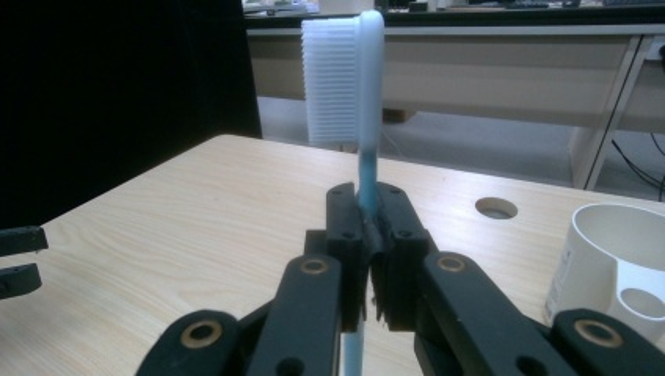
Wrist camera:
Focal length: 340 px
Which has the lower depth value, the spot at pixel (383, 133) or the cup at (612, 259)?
The cup at (612, 259).
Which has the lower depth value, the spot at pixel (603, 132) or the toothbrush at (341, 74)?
The toothbrush at (341, 74).
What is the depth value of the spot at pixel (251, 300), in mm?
Roughly 329 millimetres.
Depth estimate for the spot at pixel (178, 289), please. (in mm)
Roughly 348 millimetres.
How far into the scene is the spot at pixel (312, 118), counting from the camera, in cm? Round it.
Roughly 9 centimetres.
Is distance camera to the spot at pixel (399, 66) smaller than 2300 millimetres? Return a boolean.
True
